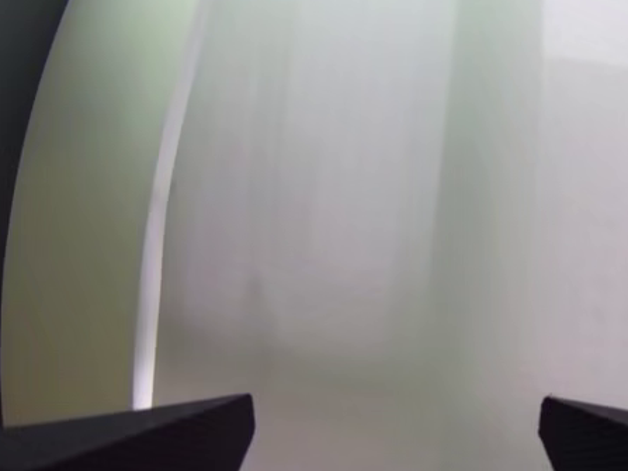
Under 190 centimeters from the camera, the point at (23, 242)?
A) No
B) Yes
B)
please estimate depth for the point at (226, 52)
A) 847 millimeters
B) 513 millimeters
A)
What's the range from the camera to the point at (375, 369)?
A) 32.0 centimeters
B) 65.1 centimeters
B)
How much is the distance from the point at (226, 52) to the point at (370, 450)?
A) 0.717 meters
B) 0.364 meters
A)
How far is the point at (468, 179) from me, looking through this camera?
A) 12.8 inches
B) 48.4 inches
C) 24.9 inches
C)
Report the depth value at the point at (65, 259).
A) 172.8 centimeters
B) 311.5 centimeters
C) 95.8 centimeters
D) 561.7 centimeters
C)
